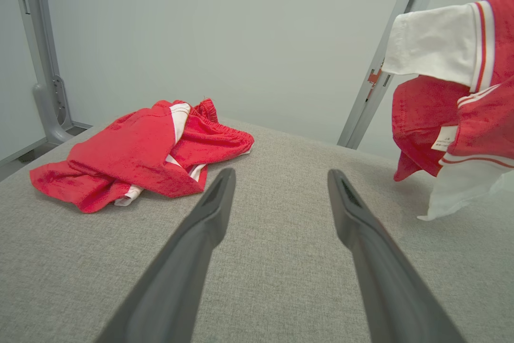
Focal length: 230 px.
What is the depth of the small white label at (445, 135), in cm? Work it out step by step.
Physical size ≈ 3.0 cm
Edge pixels: (439, 150), (451, 125)
Apparent size = √((451 − 439)² + (150 − 125)²) = 28 px
Distance from the camera = focal length × physical size ÷ apparent size = 230 × 3.0 ÷ 28 = 24.6 cm
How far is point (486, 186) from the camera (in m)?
0.239
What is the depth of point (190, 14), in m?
0.626
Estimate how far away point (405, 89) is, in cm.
29.2
